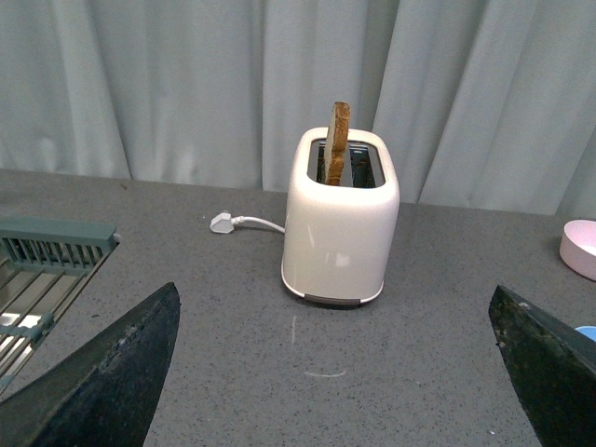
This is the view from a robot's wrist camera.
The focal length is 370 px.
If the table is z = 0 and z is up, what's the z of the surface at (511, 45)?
28.8 cm
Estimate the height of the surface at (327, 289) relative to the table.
3.8 cm
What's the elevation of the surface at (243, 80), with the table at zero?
20.5 cm
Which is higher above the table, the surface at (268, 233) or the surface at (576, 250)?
The surface at (576, 250)
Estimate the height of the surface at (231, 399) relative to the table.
0.0 cm
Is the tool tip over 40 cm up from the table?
No
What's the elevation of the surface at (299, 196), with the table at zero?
15.4 cm
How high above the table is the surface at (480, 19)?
31.9 cm
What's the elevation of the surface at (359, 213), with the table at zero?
14.8 cm
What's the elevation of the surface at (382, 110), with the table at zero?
17.7 cm
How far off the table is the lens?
35.2 cm
